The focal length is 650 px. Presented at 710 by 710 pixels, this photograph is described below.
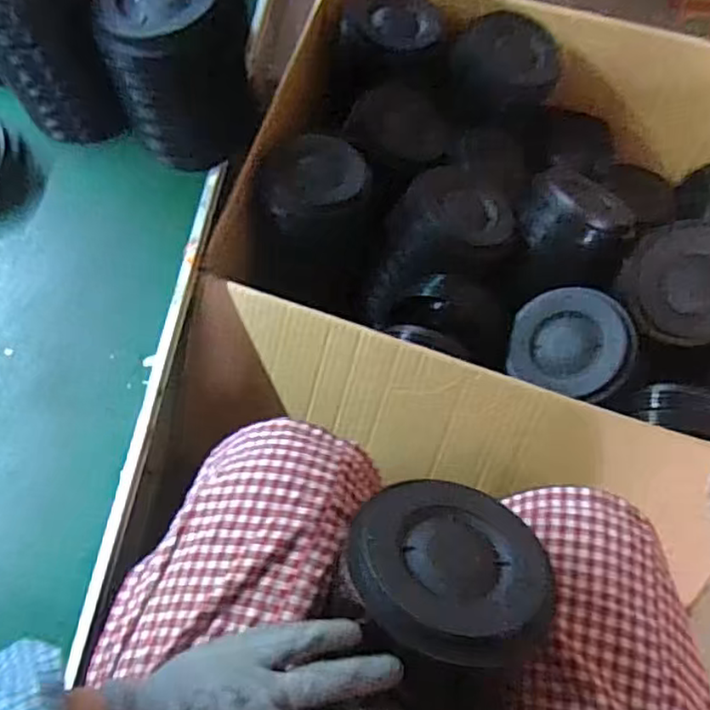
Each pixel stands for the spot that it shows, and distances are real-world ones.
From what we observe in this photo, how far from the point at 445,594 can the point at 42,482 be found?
358 mm

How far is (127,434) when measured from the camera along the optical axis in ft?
1.80

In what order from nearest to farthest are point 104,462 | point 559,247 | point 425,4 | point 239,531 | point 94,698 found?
1. point 94,698
2. point 239,531
3. point 104,462
4. point 559,247
5. point 425,4

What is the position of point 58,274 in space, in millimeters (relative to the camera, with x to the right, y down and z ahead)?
(-281, -76, 612)

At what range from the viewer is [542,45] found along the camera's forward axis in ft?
2.67

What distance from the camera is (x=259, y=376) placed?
0.67 m

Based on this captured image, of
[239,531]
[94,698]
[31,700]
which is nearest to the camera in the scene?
[31,700]

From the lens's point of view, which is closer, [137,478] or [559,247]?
[137,478]

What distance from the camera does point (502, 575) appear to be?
1.247 feet

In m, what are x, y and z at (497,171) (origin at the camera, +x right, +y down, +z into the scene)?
(0.165, -0.212, 0.793)

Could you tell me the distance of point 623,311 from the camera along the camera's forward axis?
65.3 cm

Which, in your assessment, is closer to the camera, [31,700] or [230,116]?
[31,700]

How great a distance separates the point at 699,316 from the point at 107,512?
0.59 metres

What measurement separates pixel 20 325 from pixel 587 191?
1.959 feet

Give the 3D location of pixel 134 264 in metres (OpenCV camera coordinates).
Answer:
(-0.207, -0.085, 0.613)

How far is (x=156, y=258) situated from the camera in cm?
61.8

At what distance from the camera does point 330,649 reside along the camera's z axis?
0.34 meters

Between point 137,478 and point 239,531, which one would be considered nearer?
point 239,531

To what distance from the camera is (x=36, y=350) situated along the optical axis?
0.58 metres

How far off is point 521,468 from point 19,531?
0.45 metres

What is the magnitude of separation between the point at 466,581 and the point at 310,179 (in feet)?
1.60

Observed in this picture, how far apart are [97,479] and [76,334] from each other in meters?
0.14

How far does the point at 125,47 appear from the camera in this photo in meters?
0.58
